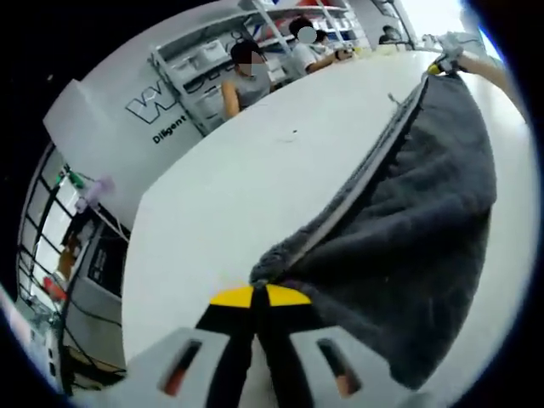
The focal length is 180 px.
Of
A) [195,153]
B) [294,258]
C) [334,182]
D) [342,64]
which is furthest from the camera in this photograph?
[342,64]

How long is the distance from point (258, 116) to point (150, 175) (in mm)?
2332

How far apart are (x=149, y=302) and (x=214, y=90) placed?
207.1 centimetres

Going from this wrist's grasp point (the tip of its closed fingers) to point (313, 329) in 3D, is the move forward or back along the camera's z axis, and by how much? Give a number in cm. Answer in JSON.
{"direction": "back", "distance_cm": 6.3}

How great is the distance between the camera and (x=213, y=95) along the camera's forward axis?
1.68m

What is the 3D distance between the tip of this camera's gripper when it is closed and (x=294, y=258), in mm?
25

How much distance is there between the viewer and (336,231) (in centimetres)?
13.0

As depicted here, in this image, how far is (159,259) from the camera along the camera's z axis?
26.2 cm

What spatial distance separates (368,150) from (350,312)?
0.20 meters

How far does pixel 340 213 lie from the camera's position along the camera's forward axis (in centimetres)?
13.4

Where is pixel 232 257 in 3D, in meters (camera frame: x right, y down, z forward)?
(-0.039, 0.059, 0.192)

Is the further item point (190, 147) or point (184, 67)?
point (190, 147)

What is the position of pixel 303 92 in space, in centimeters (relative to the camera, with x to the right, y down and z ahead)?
(13.4, -41.1, 56.0)

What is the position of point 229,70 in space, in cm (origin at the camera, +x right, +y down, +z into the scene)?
(-59.6, -210.8, 223.2)

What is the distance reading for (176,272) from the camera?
218 millimetres

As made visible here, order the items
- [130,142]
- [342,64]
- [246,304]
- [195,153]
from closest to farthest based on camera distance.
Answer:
[246,304] < [195,153] < [342,64] < [130,142]

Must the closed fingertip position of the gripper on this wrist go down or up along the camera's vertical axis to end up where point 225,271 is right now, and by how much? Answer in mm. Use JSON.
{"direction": "down", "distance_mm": 23}

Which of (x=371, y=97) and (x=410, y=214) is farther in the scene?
(x=371, y=97)

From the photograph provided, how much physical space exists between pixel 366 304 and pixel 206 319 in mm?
92

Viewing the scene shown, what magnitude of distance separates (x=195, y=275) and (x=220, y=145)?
0.43m

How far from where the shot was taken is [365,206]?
13.1 cm

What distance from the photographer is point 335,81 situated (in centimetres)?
51.9

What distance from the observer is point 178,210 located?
35.3cm

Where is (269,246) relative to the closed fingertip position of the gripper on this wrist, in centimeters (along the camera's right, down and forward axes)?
(0.5, -0.7, 5.3)

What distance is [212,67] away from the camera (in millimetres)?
1534

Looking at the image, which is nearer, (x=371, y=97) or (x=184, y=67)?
(x=371, y=97)

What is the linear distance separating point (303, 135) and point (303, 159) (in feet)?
0.27
